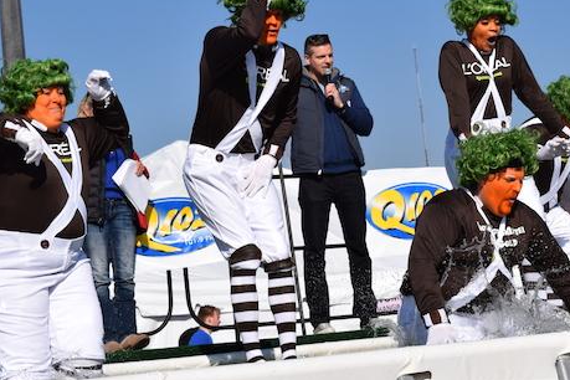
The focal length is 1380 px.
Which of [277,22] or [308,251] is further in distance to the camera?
[308,251]

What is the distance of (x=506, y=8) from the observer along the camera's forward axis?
7.81 metres

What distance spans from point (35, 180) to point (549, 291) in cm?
280

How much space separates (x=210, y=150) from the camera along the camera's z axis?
6.99m

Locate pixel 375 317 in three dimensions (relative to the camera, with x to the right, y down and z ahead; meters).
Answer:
(0.59, 0.83, 8.95)

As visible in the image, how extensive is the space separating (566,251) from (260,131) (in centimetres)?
246

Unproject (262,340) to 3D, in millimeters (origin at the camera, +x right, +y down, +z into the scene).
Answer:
(-118, 804, 7396)

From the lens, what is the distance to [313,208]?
9.06 metres

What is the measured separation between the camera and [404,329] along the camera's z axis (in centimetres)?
709

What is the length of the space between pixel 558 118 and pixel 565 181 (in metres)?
1.50

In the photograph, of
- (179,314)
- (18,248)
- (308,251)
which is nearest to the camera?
(18,248)

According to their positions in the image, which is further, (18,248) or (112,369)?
(112,369)

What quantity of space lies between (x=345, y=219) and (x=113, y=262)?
5.09 ft

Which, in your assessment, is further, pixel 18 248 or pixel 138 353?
pixel 138 353

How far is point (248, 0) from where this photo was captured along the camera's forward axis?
21.8 ft

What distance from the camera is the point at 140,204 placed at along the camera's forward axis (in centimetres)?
876

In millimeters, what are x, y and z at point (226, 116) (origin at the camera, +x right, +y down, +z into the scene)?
(-294, -373, 6960)

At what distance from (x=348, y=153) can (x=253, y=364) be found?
524cm

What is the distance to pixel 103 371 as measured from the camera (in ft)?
22.5

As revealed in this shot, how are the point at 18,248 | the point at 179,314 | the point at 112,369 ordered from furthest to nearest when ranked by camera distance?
the point at 179,314 > the point at 112,369 > the point at 18,248

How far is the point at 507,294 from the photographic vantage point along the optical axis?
6753mm

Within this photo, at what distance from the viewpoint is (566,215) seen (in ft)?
28.7

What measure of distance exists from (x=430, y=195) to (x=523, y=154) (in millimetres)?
7786
